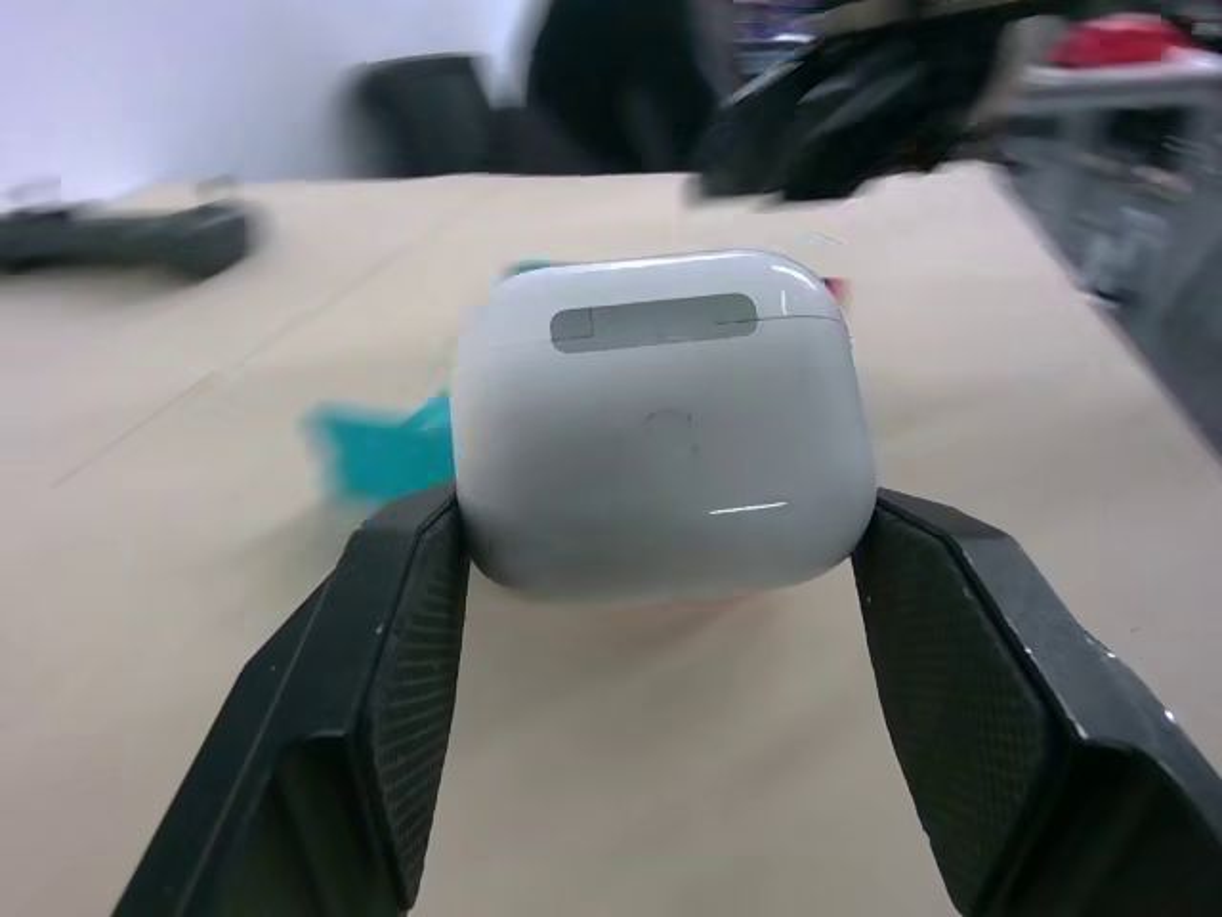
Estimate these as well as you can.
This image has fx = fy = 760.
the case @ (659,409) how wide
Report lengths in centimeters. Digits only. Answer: 5.0
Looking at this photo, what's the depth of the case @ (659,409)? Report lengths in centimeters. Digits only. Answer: 8.7
